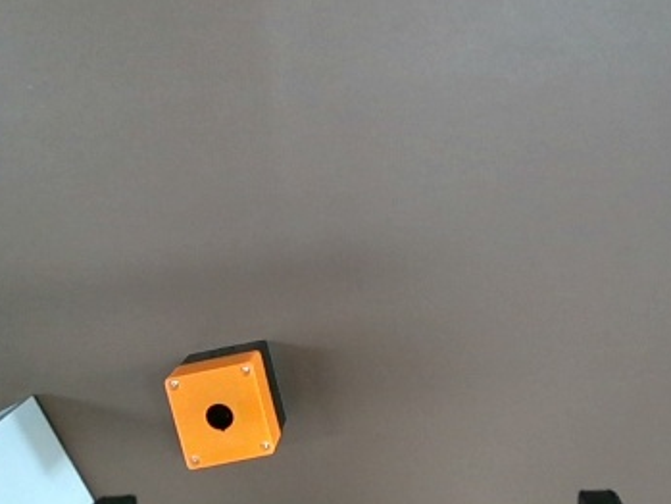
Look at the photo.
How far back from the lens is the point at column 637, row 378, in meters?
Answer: about 0.625 meters
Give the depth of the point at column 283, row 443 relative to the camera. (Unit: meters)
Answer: about 0.671 meters
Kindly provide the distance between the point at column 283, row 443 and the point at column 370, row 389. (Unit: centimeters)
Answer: about 9.2 centimeters
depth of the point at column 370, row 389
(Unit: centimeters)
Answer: about 65.3 centimeters
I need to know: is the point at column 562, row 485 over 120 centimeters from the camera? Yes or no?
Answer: no
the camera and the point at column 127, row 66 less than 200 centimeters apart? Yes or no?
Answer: yes
